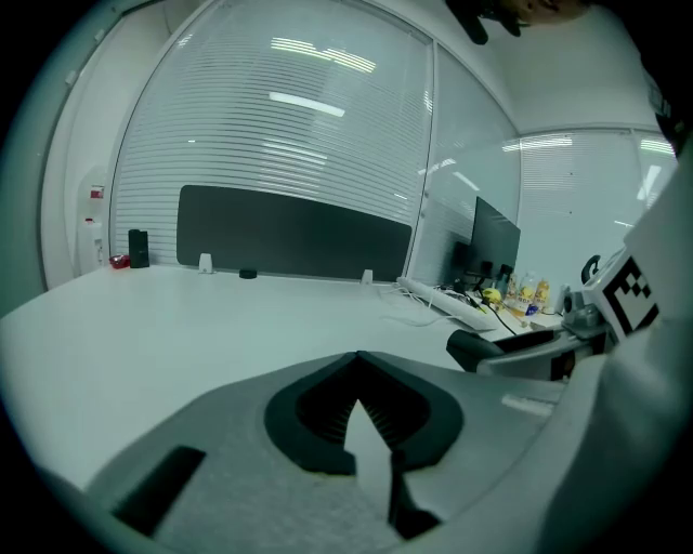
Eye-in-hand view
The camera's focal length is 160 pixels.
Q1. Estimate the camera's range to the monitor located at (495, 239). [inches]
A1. 25.9 in

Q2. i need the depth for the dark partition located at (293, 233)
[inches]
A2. 18.1 in

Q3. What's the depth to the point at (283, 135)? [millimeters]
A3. 389 mm

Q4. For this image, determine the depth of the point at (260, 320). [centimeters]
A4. 25.9 cm

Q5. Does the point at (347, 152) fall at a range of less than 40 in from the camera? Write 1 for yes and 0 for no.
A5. 1

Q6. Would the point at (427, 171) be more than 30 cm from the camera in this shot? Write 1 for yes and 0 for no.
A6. 1

